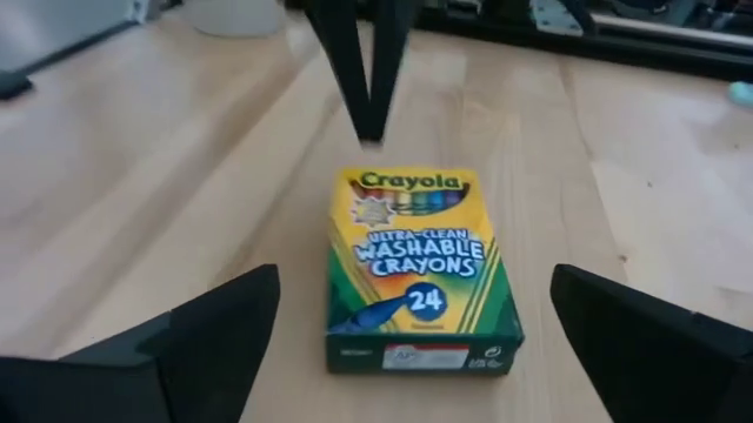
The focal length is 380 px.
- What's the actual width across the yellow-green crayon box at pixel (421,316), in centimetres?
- approximately 7.0 cm
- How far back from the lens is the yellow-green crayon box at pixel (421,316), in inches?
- approximately 5.3 in
